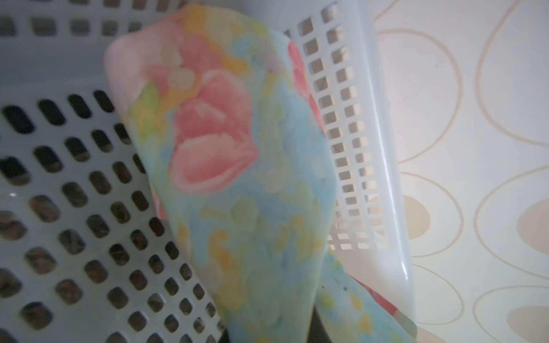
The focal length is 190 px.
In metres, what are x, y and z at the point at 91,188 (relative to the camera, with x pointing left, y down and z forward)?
(0.083, 0.007, 0.088)

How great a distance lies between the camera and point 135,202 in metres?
0.101

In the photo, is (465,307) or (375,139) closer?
(375,139)

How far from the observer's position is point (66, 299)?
80 mm

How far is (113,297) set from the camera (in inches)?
3.59

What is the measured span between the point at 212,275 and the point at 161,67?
67mm

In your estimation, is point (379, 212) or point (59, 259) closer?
point (59, 259)

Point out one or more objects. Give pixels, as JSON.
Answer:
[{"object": "floral skirt", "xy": [238, 178]}]

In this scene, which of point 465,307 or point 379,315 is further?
point 465,307

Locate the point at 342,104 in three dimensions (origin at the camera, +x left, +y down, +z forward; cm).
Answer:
(-4.9, -4.3, 13.4)

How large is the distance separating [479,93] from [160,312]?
0.236 meters

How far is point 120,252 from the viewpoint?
0.094 m

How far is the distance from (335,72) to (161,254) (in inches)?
5.88

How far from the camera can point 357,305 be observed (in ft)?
0.227

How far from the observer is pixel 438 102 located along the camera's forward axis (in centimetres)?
14.1

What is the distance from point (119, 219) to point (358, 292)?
114 mm

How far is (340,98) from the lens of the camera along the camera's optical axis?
0.133m

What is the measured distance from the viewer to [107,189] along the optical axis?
9.2 centimetres
